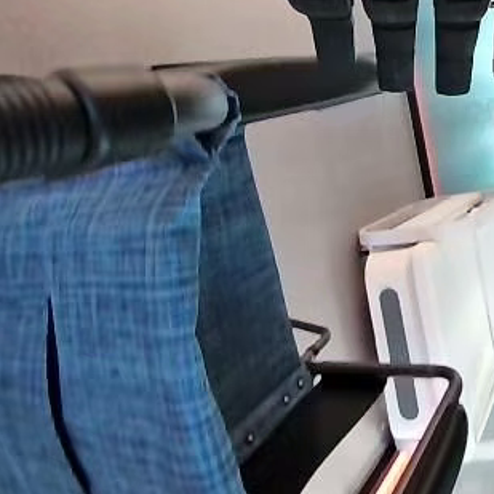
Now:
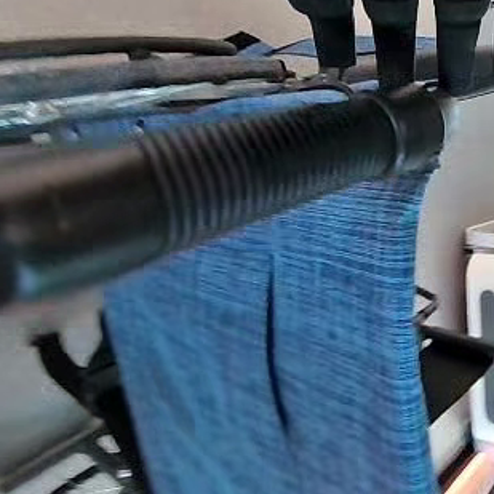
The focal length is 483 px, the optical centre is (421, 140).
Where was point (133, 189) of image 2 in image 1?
out of view
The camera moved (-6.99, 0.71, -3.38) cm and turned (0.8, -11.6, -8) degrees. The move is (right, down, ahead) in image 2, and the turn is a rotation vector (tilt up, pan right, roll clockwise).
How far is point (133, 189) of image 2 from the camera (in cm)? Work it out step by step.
In image 1: out of view, so can't triangulate
Depth by eye ≈ 7.5 cm
